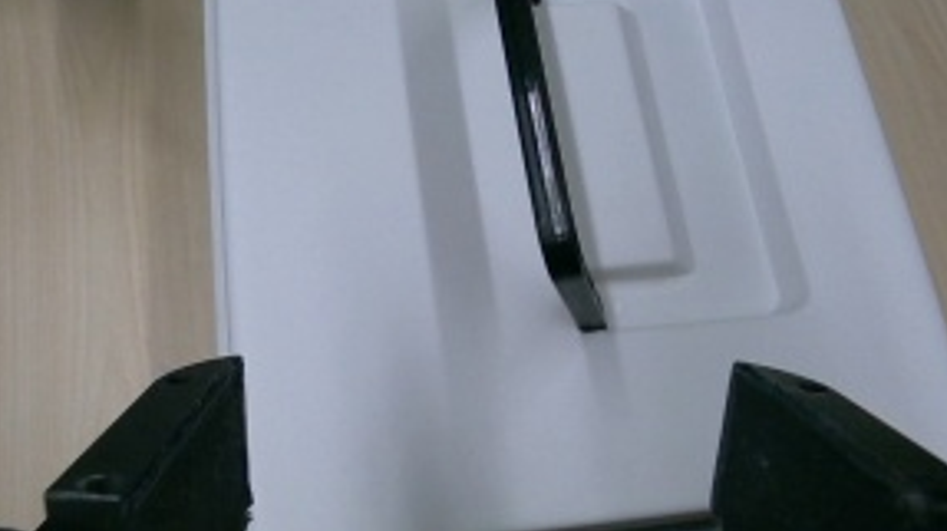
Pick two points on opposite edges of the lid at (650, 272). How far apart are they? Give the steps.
True size: about 17.7 cm
Endpoints: (220, 309), (923, 250)
Size in the image = sqrt((923 - 220)^2 + (309 - 250)^2) = 705 px
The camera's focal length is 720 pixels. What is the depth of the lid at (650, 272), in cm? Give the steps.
Distance = focal length * true size / size in the image = 720 * 17.7 / 705 = 18.1 cm
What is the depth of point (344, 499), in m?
0.16
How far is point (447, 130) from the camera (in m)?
0.18
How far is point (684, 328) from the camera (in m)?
0.17
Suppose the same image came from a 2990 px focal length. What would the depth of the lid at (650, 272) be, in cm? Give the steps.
Distance = focal length * true size / size in the image = 2990 * 17.7 / 705 = 75.1 cm
